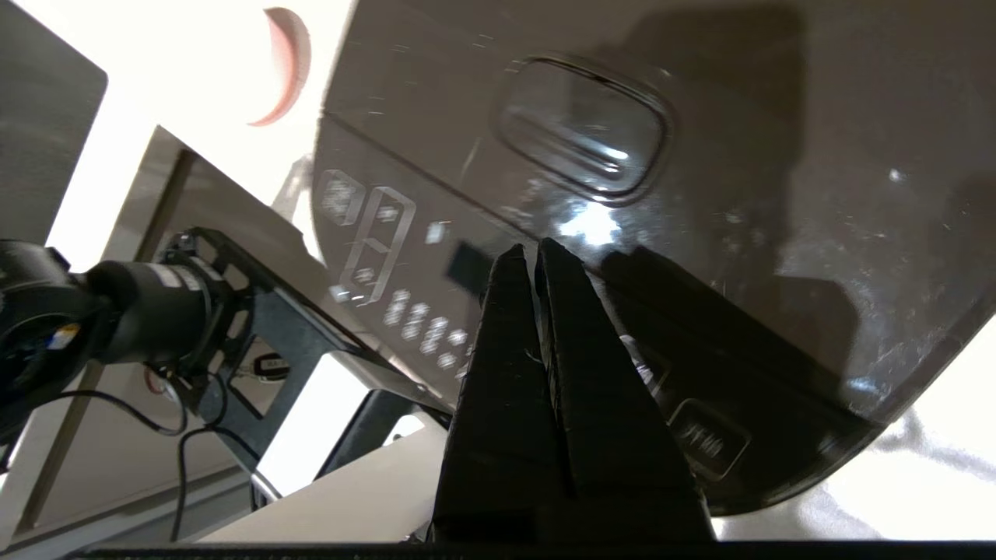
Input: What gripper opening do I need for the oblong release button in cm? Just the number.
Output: 3.6
